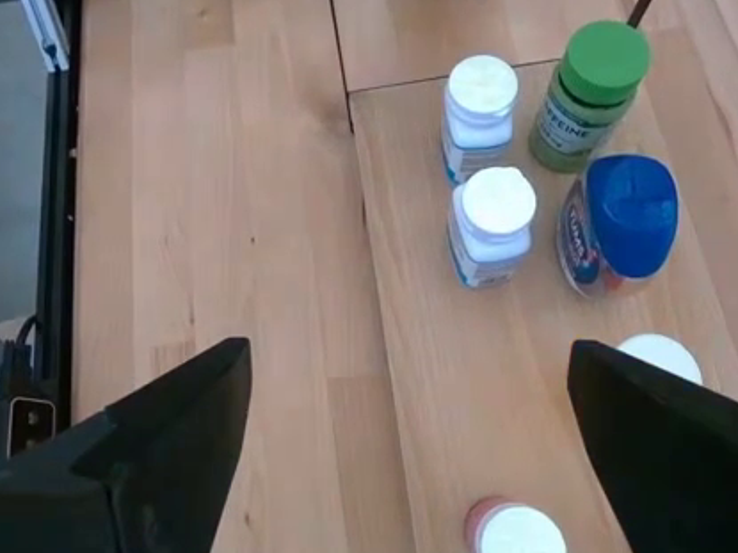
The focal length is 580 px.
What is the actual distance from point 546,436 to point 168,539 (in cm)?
31.8

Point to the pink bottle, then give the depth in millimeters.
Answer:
(516, 546), 264 millimeters

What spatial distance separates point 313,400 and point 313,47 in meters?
0.303

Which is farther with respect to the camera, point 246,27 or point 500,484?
point 246,27

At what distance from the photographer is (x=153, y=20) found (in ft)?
1.700

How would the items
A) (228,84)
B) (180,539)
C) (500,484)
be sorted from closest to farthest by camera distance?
(180,539)
(500,484)
(228,84)

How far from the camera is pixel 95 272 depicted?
0.450 metres

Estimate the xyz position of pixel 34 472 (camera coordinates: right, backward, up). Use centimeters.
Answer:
(-3.4, -5.8, -2.0)

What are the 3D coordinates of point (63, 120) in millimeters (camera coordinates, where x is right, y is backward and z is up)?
(-268, -491, 137)

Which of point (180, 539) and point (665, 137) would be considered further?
point (665, 137)

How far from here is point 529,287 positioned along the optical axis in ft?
1.253

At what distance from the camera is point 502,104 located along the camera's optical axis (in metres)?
0.326

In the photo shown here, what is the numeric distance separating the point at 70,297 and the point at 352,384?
9.32 inches

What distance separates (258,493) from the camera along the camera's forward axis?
394mm

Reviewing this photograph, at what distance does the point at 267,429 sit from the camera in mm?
406

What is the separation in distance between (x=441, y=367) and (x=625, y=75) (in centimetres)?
19.9

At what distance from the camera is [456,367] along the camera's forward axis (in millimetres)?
368

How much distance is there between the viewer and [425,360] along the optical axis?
0.371m
